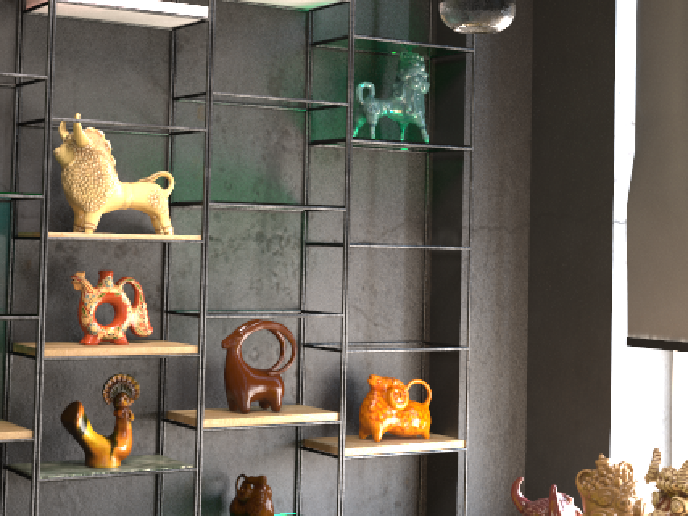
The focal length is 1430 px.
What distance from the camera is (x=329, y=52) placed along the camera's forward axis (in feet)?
15.8

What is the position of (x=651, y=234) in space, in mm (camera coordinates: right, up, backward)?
(984, 75, -4527)

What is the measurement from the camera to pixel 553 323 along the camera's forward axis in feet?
16.2

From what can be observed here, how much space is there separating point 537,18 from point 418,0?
433mm

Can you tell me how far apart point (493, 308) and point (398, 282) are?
34 cm

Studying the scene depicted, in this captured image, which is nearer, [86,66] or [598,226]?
[86,66]

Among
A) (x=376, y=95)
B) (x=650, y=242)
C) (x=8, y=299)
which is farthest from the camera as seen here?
(x=376, y=95)

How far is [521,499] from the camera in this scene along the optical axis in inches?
159

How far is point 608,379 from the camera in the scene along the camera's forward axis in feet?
15.4

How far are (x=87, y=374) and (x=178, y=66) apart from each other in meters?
1.00

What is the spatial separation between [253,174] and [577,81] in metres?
1.16

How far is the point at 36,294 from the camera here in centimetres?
430

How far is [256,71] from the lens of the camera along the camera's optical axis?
4678mm

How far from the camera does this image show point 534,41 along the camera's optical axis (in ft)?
16.6

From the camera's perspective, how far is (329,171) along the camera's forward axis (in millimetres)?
4831

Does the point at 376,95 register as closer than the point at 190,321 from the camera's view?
No

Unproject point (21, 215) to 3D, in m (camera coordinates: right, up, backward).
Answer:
(-0.96, 0.13, -4.28)

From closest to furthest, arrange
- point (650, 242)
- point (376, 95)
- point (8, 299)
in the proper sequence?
point (8, 299) < point (650, 242) < point (376, 95)

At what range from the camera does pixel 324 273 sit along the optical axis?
4.83 m

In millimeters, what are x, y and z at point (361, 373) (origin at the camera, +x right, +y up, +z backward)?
(62, -392, -4914)

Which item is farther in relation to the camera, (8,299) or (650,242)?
(650,242)

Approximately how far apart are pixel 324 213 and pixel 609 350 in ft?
3.46

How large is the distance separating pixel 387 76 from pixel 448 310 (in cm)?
84
